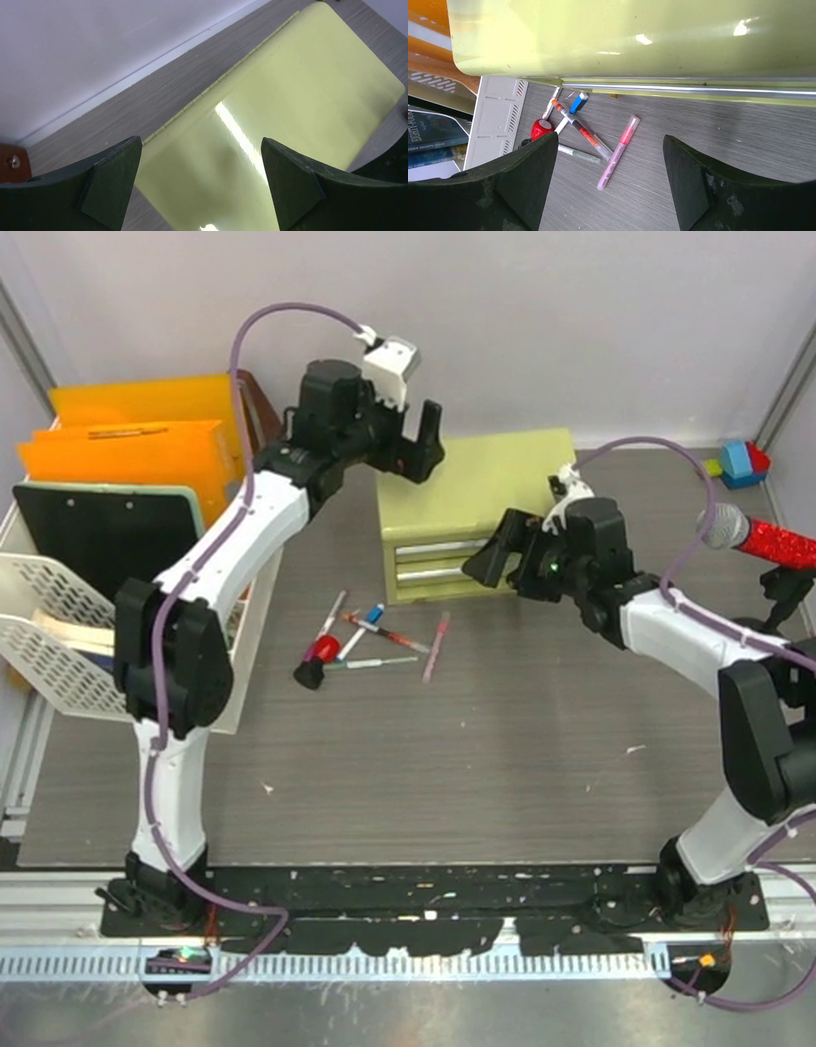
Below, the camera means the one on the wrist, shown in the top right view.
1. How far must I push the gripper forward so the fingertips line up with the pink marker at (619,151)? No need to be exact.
59 millimeters
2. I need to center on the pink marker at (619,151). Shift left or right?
right
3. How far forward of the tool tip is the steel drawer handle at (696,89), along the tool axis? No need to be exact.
36 millimeters
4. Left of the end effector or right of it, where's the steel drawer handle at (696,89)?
right
